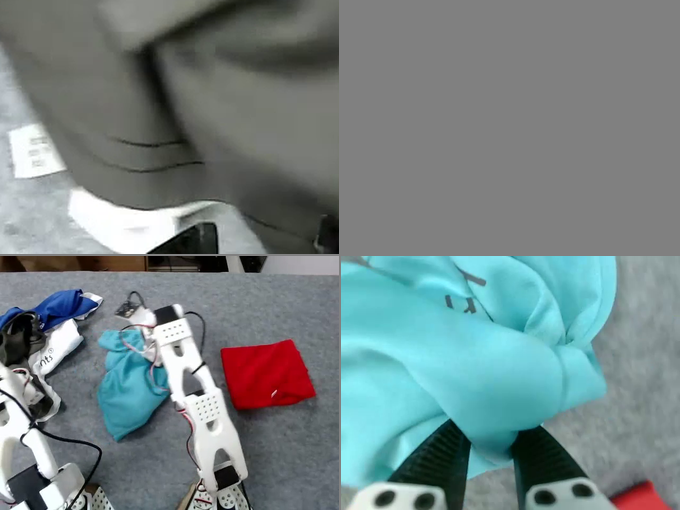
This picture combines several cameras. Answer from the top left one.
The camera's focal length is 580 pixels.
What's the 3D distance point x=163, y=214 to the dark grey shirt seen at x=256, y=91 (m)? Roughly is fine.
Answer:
0.06m or so.
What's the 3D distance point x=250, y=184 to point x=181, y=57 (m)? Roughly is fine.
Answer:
0.03m or so.
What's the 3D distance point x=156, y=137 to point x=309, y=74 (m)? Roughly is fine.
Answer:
0.04m or so.
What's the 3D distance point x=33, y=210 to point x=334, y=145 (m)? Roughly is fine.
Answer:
0.10m or so.
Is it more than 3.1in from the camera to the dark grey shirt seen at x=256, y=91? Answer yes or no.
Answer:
yes
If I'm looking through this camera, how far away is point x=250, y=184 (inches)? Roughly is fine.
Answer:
Estimated at 5in.
